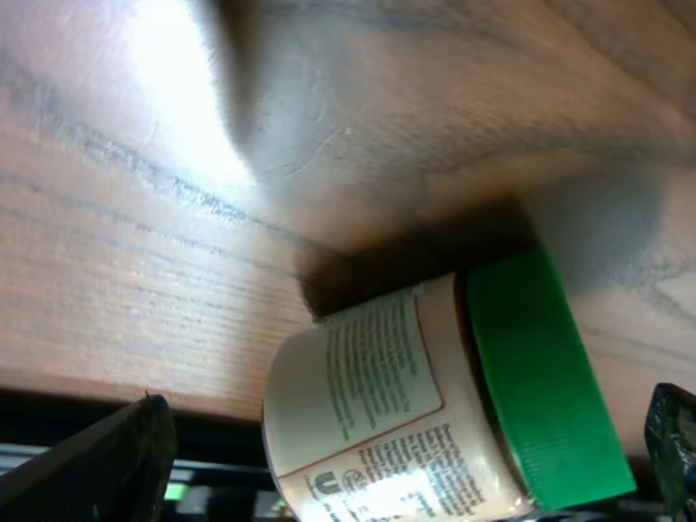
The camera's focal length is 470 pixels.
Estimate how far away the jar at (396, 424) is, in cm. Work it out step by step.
Physical size ~ 8.3 cm
Opposite edges: (268, 462), (588, 368)
Size in pixels = sqrt((588 - 268)**2 + (462 - 368)**2) = 334 px
Depth = focal length * physical size / size in pixels = 470 * 8.3 / 334 = 11.7 cm
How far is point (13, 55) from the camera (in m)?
0.091
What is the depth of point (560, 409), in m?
0.107
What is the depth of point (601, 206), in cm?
13.2
